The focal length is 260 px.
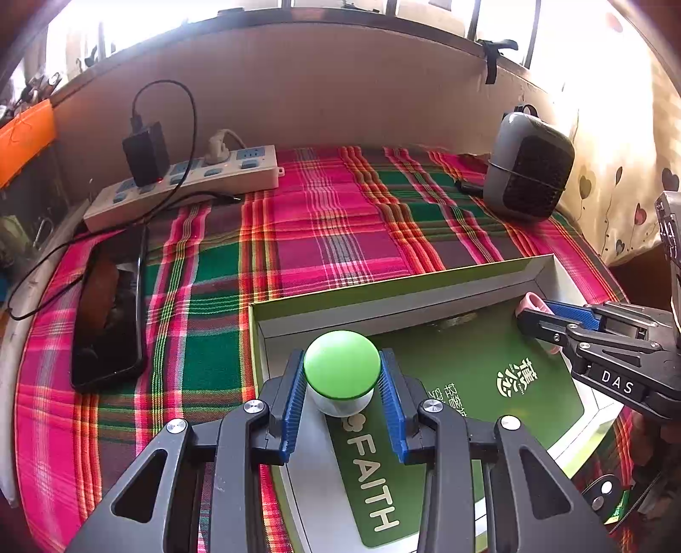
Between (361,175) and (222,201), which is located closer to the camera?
(222,201)

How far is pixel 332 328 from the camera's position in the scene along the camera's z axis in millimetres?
154

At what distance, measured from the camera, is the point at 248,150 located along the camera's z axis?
0.889 feet

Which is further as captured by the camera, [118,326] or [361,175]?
[361,175]

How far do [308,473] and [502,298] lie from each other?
0.604ft

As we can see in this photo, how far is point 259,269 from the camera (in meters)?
0.184

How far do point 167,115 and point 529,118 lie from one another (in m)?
0.446

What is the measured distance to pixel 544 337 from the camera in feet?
0.467

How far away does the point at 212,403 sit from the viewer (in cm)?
12.2

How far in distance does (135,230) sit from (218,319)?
0.490 ft

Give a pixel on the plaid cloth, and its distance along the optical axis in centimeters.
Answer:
[324,220], 22.7 centimeters

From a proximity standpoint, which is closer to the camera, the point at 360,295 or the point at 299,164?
the point at 360,295

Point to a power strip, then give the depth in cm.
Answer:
(183, 183), 22.4 cm

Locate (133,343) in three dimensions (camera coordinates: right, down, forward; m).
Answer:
(-0.135, 0.035, 0.129)

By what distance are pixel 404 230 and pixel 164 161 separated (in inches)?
11.09

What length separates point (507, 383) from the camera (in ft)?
0.455

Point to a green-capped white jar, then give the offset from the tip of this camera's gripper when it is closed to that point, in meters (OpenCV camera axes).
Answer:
(341, 369), offset (0.001, 0.000, -0.022)

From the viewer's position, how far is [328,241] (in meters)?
0.210

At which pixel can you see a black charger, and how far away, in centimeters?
[144, 151], 19.2 centimeters

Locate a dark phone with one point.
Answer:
[108, 323]

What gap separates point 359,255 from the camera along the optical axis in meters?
0.203

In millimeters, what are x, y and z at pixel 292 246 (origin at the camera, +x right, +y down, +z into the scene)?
(-38, -34, 203)
